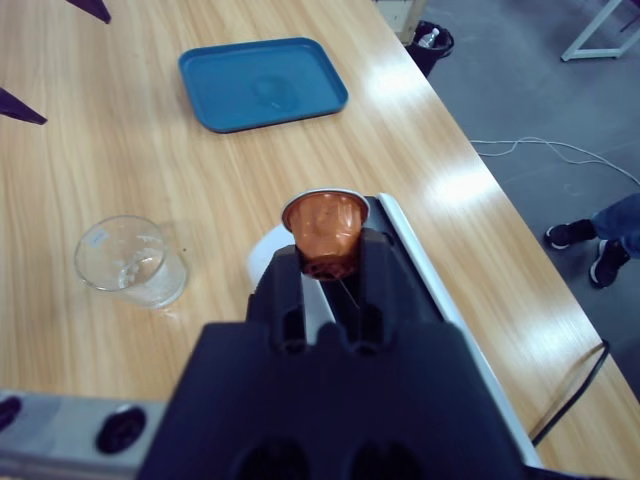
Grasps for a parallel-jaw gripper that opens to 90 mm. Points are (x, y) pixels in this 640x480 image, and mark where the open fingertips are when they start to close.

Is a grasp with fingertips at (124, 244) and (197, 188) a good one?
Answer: No

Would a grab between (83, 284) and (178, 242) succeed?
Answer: Yes

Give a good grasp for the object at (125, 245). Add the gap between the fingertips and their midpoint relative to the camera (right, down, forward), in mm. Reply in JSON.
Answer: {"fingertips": [[91, 298], [170, 228]], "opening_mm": 90, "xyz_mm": [-183, 6, 277]}

